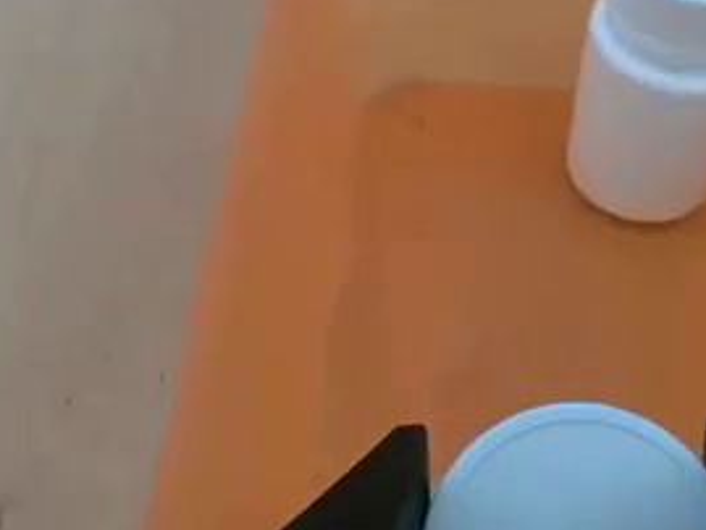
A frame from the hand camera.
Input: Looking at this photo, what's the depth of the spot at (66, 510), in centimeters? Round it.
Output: Approximately 19 centimeters.
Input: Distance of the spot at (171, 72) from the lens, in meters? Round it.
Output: 0.26 meters, roughly.
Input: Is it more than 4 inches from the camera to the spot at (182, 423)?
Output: Yes
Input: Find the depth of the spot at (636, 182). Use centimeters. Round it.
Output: The camera is 20 centimeters from the spot at (636, 182).
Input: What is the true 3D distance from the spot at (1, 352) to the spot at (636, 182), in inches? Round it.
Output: roughly 6 inches
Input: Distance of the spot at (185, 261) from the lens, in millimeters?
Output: Roughly 222 millimeters.
